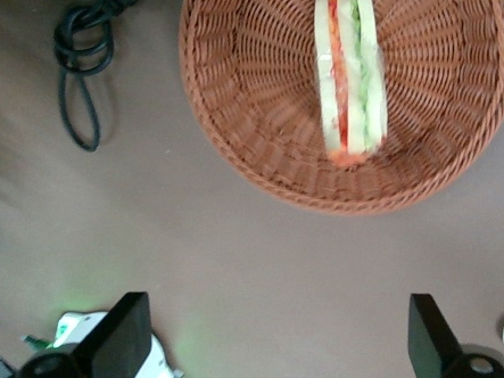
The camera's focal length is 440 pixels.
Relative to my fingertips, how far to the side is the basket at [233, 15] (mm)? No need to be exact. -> Something like 64 mm left.
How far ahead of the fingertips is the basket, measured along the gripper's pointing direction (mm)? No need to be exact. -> 280 mm.
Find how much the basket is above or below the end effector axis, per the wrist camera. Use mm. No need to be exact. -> 142 mm up.
